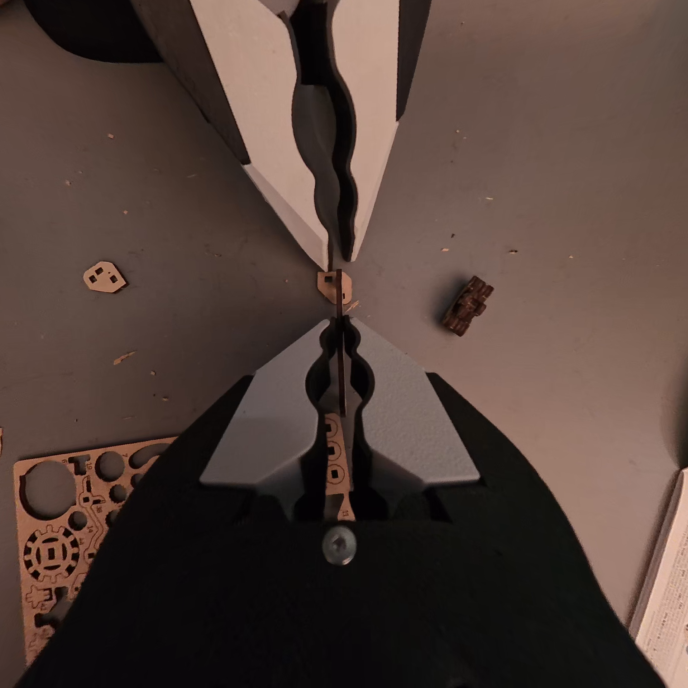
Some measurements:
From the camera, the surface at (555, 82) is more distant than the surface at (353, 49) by 3 inches.
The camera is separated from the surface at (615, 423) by 6 inches.
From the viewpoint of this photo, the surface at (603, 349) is 6 inches away.
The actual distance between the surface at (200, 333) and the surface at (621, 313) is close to 9 inches.
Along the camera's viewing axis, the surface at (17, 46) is 7 inches out.
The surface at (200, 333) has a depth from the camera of 6 inches.
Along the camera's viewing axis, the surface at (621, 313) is 6 inches out.
